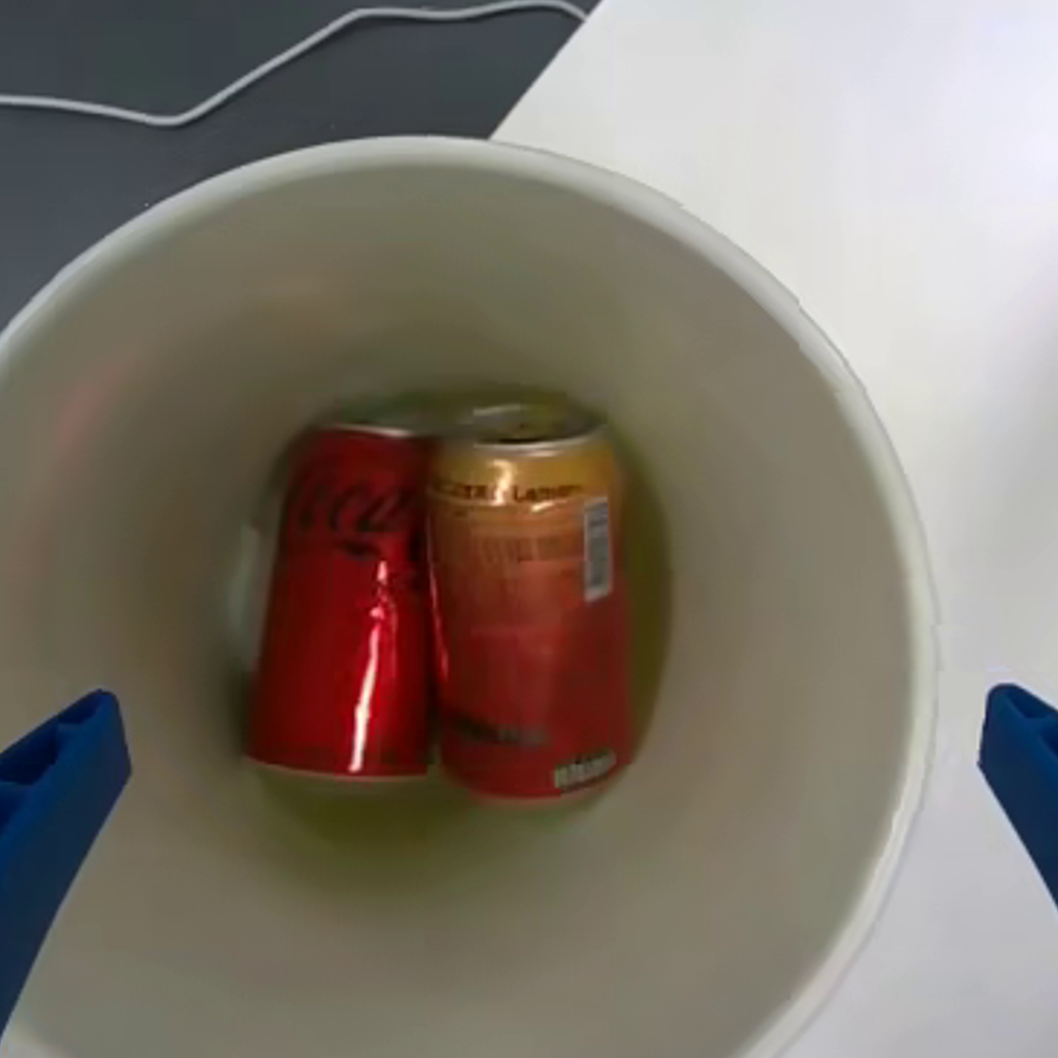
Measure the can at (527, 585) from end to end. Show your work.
Actual size ≈ 12.1 cm
Edges: (519, 411), (537, 800)
Apparent size = √((537 - 519)² + (800 - 411)²) = 389 px
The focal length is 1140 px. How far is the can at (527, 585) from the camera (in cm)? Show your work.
Distance = focal length · actual size / apparent size = 1140 · 12.1 / 389 = 35.5 cm
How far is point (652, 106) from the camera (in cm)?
48.7
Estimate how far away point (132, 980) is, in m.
0.24
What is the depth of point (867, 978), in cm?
45.0
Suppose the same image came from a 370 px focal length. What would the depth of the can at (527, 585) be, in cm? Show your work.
Distance = focal length · actual size / apparent size = 370 · 12.1 / 389 = 11.5 cm
